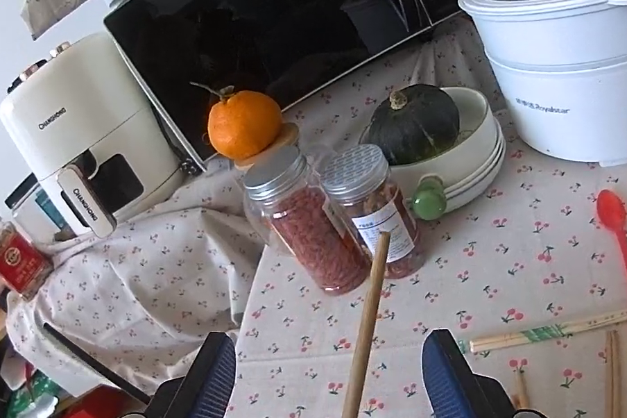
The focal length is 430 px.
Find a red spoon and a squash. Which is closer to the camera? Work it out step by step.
Red spoon: at (611, 208), depth ≈ 31.5 cm
Squash: at (415, 123), depth ≈ 40.2 cm
Comparison: 31.5 < 40.2
Closer: red spoon
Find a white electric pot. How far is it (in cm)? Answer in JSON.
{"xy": [591, 61], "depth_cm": 28.7}
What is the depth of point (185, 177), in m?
0.65
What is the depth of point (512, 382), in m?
0.27
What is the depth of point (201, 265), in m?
0.61
